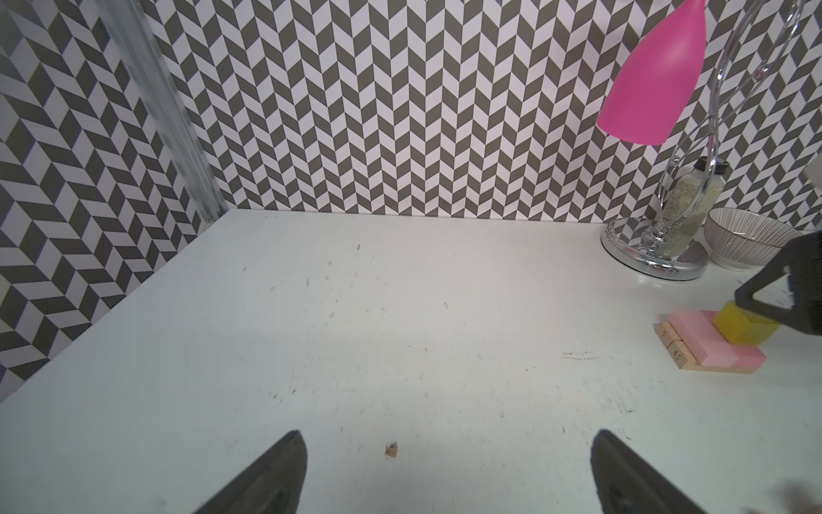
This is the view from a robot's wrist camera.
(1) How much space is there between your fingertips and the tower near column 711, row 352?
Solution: 32.6cm
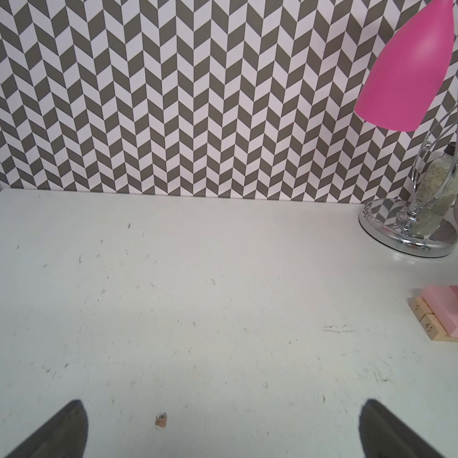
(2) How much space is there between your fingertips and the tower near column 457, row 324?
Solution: 32.0cm
